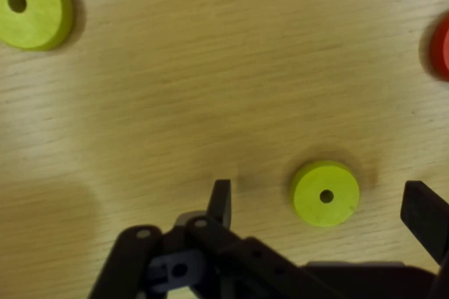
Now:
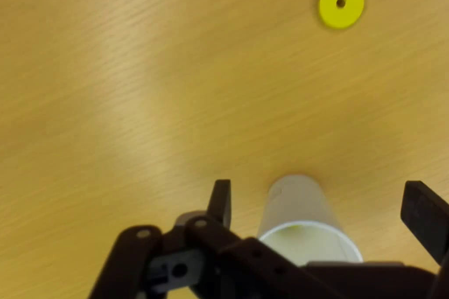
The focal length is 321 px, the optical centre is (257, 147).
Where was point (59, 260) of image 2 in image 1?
out of view
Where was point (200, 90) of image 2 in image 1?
out of view
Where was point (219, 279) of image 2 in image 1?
on the gripper
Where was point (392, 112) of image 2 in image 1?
[127, 217]
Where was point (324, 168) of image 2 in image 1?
[9, 284]
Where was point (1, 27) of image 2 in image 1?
out of view
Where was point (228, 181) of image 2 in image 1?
on the gripper
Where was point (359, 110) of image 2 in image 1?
[69, 202]
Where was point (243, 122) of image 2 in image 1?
out of view
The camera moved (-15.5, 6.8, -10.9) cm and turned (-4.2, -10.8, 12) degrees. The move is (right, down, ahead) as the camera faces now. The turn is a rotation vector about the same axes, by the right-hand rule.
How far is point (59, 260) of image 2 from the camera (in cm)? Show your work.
Same point in image 1: out of view, so can't triangulate
Depth by eye ~ 38.7 cm
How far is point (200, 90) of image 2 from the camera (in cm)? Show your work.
Same point in image 1: out of view, so can't triangulate
Depth by eye ~ 30.2 cm
